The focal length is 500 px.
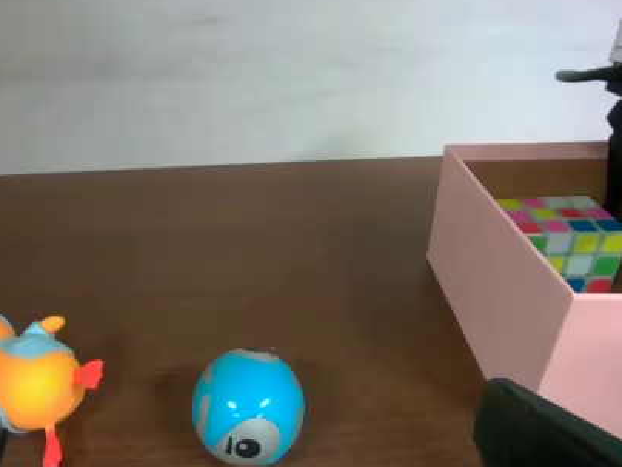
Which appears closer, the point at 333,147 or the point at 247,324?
the point at 247,324

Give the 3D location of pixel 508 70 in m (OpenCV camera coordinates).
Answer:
(0.222, -0.186, 0.601)

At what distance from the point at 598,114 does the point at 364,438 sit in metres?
0.54

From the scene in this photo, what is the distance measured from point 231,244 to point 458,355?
8.47 inches

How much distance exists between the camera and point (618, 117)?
0.35 metres

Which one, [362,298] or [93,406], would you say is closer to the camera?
[93,406]

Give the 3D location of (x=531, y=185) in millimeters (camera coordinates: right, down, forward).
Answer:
(170, -37, 414)

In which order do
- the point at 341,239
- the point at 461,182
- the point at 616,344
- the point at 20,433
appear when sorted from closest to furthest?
the point at 616,344
the point at 20,433
the point at 461,182
the point at 341,239

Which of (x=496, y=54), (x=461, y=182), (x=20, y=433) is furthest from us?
(x=496, y=54)

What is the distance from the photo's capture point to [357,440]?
0.29m

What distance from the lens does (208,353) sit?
13.32 inches

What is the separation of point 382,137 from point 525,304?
14.89 inches

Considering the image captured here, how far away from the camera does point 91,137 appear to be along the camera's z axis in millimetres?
573

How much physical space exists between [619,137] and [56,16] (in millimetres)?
524

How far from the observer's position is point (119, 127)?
1.875 feet

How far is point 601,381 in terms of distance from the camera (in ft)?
0.86

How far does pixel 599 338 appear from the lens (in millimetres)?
248

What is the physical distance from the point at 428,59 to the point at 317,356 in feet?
1.28

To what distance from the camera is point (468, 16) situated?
563 millimetres

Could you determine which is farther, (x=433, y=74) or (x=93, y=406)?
(x=433, y=74)

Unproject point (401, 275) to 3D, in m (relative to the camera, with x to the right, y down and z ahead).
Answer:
(0.072, 0.034, 0.427)

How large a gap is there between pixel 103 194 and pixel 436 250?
36.0cm

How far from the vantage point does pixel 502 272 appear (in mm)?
306
